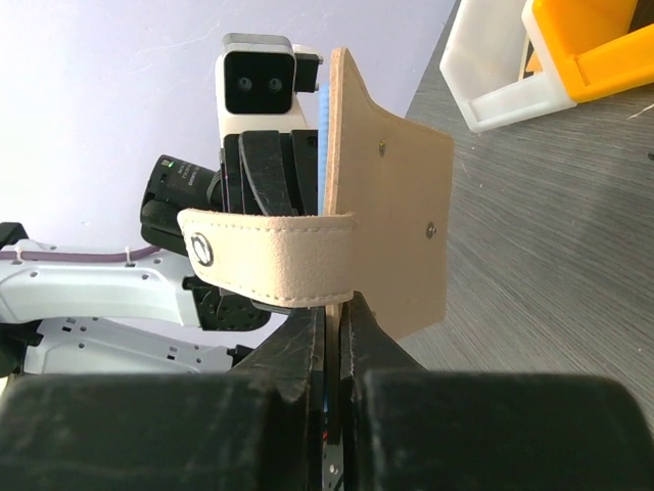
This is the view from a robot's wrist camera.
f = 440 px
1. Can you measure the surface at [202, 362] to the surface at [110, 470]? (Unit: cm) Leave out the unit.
49.3
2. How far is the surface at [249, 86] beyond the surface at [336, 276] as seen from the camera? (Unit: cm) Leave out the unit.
15.7
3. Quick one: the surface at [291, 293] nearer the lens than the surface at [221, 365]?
yes
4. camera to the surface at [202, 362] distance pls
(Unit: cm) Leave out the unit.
49.4
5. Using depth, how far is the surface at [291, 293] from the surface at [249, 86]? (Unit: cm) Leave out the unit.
19.5
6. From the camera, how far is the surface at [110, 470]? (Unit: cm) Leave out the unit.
3.0
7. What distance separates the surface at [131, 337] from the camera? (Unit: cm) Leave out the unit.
47.3
